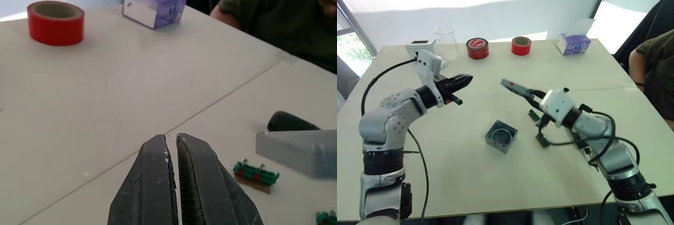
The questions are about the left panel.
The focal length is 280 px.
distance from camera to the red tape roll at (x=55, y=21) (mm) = 448
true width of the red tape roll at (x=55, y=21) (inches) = 4
